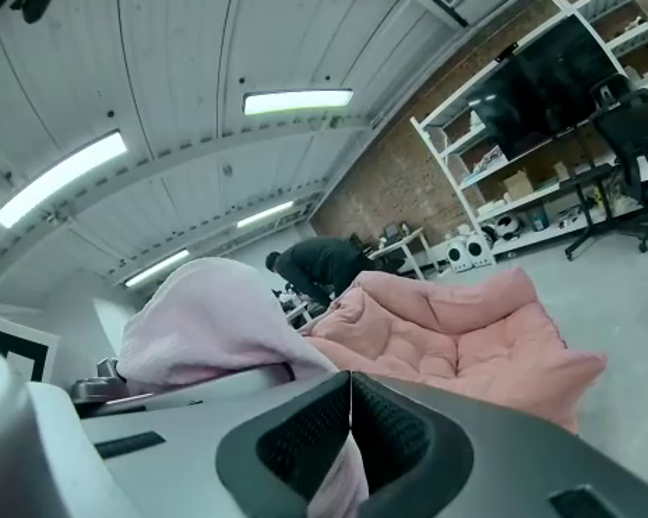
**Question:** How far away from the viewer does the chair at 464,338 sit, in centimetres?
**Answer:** 67.8 cm.

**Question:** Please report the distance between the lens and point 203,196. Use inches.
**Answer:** 118.7 in.

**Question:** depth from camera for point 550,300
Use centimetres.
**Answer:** 95.0 cm.

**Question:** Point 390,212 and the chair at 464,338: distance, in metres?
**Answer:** 3.391 m.

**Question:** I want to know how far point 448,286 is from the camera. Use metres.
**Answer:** 0.784 m.

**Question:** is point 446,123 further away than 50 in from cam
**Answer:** Yes.

